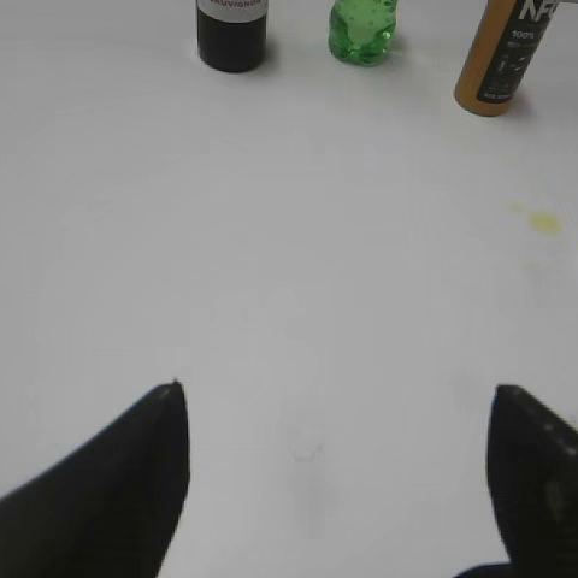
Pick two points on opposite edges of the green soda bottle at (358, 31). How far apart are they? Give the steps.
Actual size ≈ 5.4 cm
Edge pixels: (330, 30), (393, 33)
Apparent size = √((393 − 330)² + (33 − 30)²) = 63 px
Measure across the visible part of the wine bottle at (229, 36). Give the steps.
Actual size ≈ 5.5 cm
Edge pixels: (198, 36), (265, 36)
Apparent size = 265 − 198 = 67 px
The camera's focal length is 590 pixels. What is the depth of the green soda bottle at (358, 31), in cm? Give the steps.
Depth = focal length × actual size ÷ apparent size = 590 × 5.4 ÷ 63 = 50.6 cm
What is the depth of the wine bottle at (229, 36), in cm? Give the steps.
Depth = focal length × actual size ÷ apparent size = 590 × 5.5 ÷ 67 = 48.4 cm
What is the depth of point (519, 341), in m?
0.371
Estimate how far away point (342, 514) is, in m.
0.301
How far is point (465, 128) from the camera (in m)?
0.490
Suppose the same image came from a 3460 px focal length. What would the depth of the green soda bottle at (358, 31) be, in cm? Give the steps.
Depth = focal length × actual size ÷ apparent size = 3460 × 5.4 ÷ 63 = 296.6 cm
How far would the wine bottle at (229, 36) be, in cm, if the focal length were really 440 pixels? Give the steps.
Depth = focal length × actual size ÷ apparent size = 440 × 5.5 ÷ 67 = 36.1 cm
